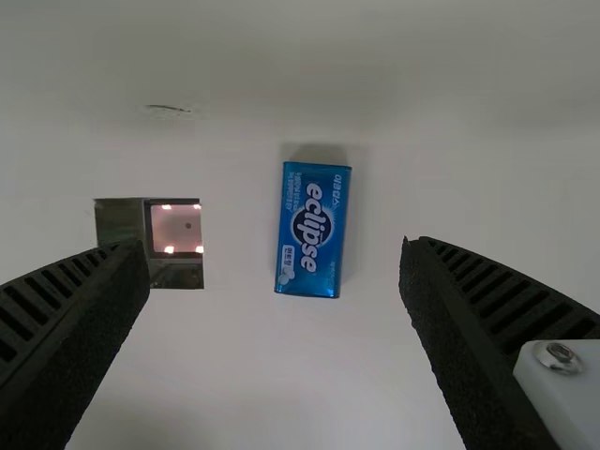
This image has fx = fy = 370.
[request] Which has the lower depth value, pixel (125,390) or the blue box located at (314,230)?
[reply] blue box located at (314,230)
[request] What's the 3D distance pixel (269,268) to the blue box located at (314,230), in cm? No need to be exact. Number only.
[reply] 5
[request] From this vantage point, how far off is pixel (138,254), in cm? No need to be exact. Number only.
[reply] 11
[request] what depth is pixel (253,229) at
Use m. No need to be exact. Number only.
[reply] 0.24
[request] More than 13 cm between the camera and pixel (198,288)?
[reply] yes
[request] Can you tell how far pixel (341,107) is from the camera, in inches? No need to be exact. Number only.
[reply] 9
